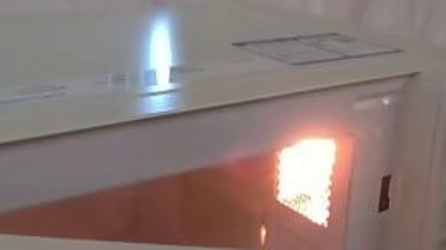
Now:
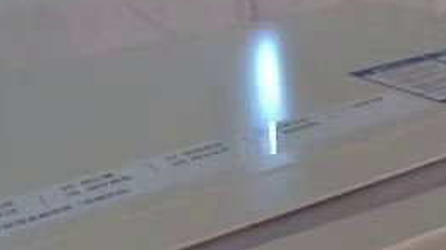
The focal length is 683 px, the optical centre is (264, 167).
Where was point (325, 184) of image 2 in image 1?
[205, 100]
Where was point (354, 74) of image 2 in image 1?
[235, 44]
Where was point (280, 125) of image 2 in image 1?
[173, 68]
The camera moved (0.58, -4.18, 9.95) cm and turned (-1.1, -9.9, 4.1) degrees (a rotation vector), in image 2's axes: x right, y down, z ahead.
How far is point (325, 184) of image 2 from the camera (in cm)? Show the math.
Same point in image 1: (205, 100)
Lens distortion: small
Without the rotation = (205, 100) rotated by (1.1, 9.9, -4.1) degrees = (318, 87)
Disparity in y = 87 − 184 = -97 px
Pixels from centre = 87 − 167 = -80 px
Depth = (focal length × move down − pixels from centre × move ahead) ÷ disparity = (683 × (-4.18) − (-80) × 9.95) ÷ (-97) = (-2854.94 − (-796)) ÷ (-97) = -2058.94 ÷ (-97) = 21.2 cm
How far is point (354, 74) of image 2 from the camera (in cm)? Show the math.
Same point in image 1: (235, 44)
Lens distortion: small
Without the rotation = (235, 44) rotated by (1.1, 9.9, -4.1) degrees = (344, 28)
Disparity in y = 28 − 74 = -46 px
Pixels from centre = 28 − 167 = -139 px
Depth = (focal length × move down − pixels from centre × move ahead) ÷ disparity = (683 × (-4.18) − (-139) × 9.95) ÷ (-46) = (-2854.94 − (-1383.05)) ÷ (-46) = -1471.89 ÷ (-46) = 32.0 cm
